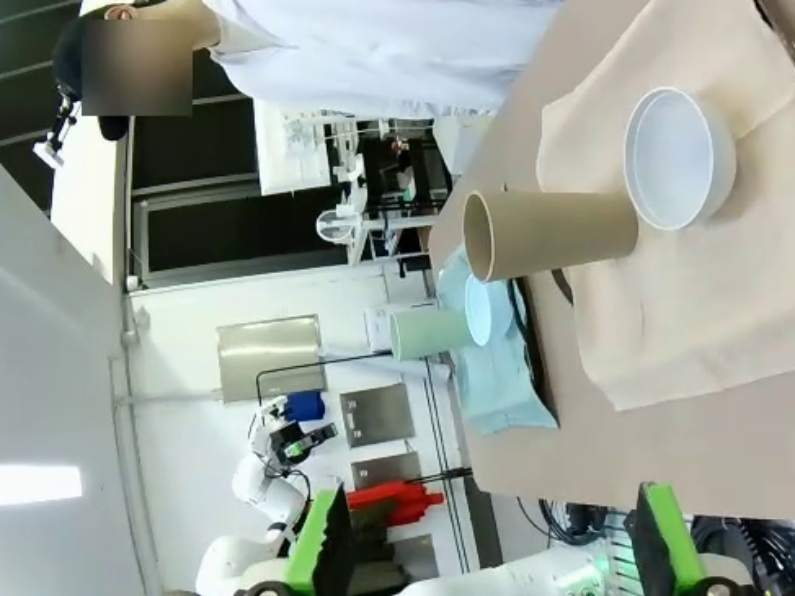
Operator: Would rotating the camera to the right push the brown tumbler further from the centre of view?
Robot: No.
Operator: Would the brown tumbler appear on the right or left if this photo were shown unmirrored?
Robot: Right.
